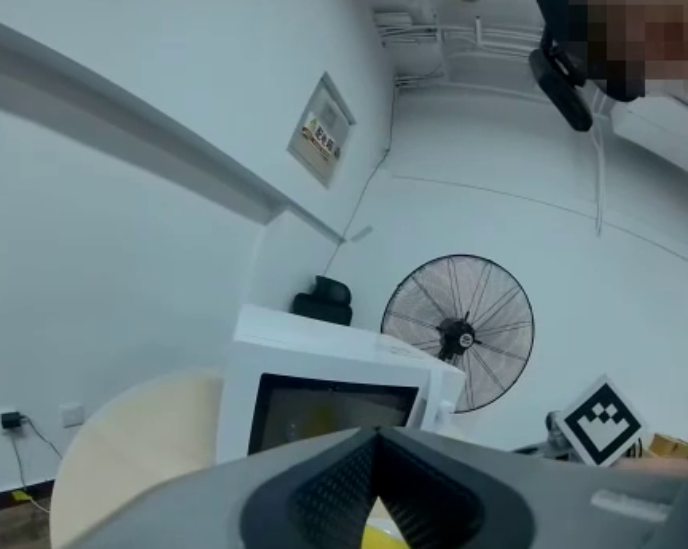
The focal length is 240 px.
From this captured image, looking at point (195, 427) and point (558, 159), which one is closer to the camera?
point (195, 427)

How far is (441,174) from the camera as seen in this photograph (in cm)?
174.7

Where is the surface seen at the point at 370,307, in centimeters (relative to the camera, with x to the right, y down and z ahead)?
(19.3, 24.6, 175.6)

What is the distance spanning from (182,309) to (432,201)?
5.673 feet

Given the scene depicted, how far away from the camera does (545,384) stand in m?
1.159

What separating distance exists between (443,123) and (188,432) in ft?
7.977

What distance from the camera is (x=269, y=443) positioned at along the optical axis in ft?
0.936

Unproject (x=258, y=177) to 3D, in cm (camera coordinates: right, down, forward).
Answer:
(-39.0, -44.9, 107.4)

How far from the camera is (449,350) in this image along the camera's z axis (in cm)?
106.7

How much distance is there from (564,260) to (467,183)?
0.891 metres

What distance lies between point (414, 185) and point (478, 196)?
1.615 ft

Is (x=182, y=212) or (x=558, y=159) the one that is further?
(x=558, y=159)

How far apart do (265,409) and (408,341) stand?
0.922 m

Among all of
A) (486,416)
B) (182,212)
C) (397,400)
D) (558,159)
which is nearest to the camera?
(397,400)

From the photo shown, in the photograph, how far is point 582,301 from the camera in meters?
1.165

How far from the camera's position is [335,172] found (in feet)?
5.167

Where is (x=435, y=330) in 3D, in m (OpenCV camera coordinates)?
(0.449, 0.268, 1.102)

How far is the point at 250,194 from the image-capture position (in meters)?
1.221

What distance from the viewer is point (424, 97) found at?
1923 millimetres

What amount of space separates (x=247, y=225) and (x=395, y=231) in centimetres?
104.9

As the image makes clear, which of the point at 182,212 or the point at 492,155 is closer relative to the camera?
the point at 182,212

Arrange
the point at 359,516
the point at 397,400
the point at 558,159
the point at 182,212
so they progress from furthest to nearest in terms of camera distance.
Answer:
1. the point at 558,159
2. the point at 182,212
3. the point at 397,400
4. the point at 359,516

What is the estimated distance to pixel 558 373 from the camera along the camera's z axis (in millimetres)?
1139
